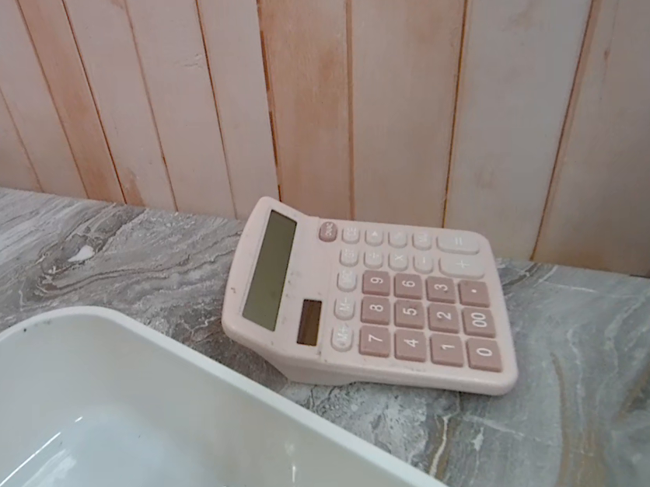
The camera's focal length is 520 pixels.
<question>Looking at this photo, what's the depth of the spot at (59, 113)?</question>
<answer>around 0.507 m</answer>
<question>Please report the distance between the lens and the spot at (463, 55).</question>
<answer>around 0.363 m</answer>
<question>Tell me if the white bin at (139, 351) is beyond 0.1 m from the camera.</question>
<answer>yes</answer>
<question>How far into the scene is the spot at (545, 378), counting from the camera?</question>
<answer>around 0.273 m</answer>
<question>How far off is the spot at (545, 378) from the pink calculator at (372, 297)?</question>
<answer>around 0.089 m</answer>
<question>Depth-wise, the spot at (332, 138) or the pink calculator at (372, 297): which comes first?</question>
<answer>the pink calculator at (372, 297)</answer>
<question>So how far away from us is the spot at (113, 386) in this picture?</question>
<answer>around 0.241 m</answer>
<question>Quick check: how far is the spot at (332, 138) from the white bin at (139, 351)?</question>
<answer>around 0.251 m</answer>
